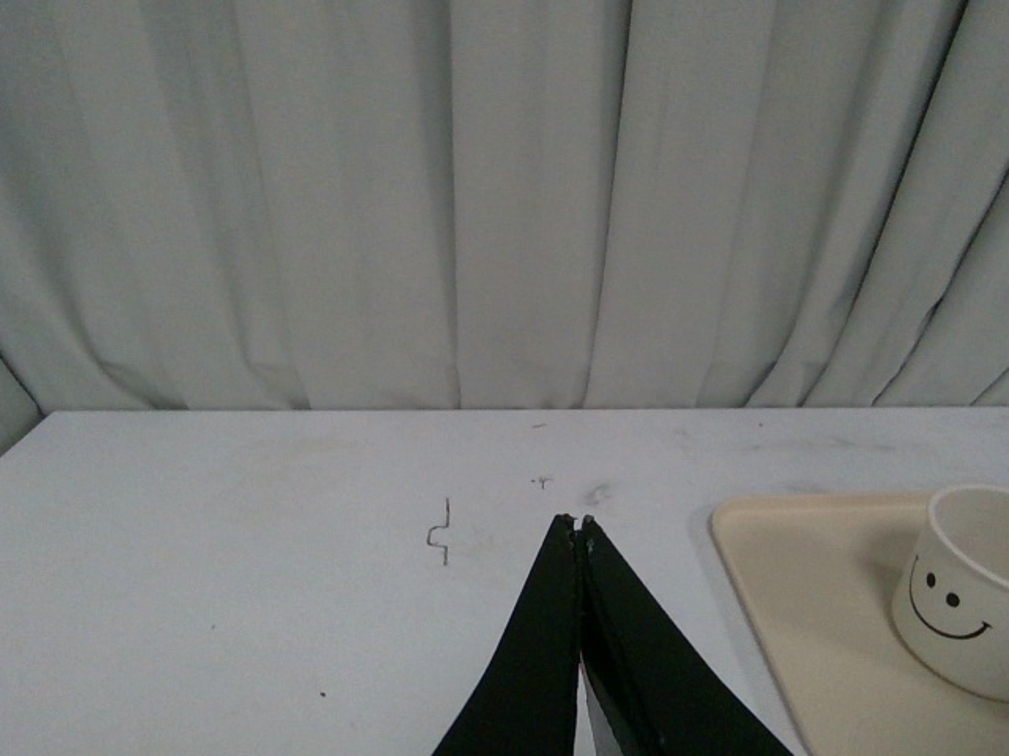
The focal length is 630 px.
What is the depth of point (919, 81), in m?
0.444
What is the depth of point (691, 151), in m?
0.454
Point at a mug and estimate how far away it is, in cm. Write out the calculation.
Location: (957, 589)
Edge pixels: (950, 489), (950, 681)
Span in pixels = 681 - 489 = 192 px
Real span ≈ 10.7 cm
Distance = focal length · real span / span in pixels = 630 · 10.7 / 192 = 35.1 cm
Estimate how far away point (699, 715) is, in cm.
6.2
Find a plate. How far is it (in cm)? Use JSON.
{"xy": [803, 599], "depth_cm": 41.1}
